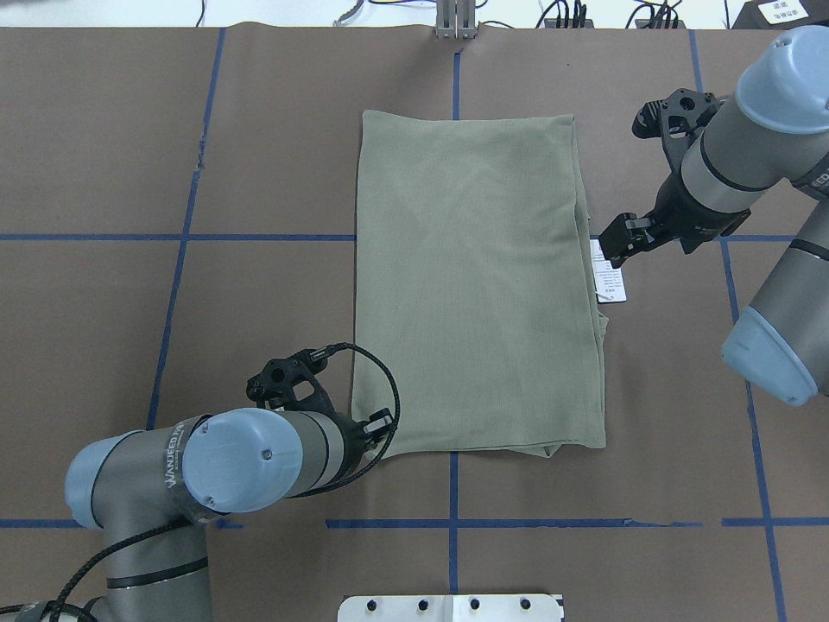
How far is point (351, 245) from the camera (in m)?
0.894
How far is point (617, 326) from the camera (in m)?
0.853
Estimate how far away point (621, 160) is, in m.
0.952
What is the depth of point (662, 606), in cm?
72.9
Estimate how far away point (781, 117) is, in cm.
41.5
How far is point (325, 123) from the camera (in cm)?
97.7
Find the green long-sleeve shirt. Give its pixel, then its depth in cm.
(479, 328), 85.0 cm
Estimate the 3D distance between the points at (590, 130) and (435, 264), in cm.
34.3
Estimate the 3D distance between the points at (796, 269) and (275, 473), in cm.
41.6
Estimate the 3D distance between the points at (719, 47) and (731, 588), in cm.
84.9
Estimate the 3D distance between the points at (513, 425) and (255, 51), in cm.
75.5
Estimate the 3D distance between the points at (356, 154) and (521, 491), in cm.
55.9
